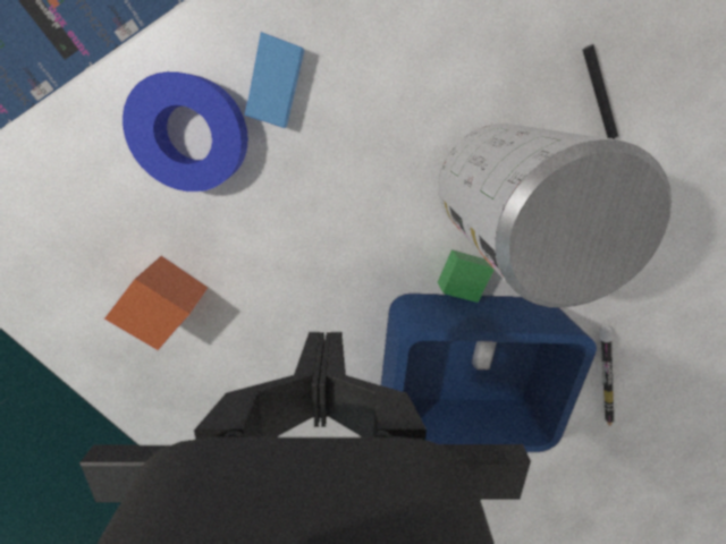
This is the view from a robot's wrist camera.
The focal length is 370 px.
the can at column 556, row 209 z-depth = 0.15 meters
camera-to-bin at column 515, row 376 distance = 0.32 meters
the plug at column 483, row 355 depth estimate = 0.30 meters
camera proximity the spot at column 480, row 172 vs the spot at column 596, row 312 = the spot at column 480, row 172
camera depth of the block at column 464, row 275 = 0.26 meters
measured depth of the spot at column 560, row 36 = 0.22 meters
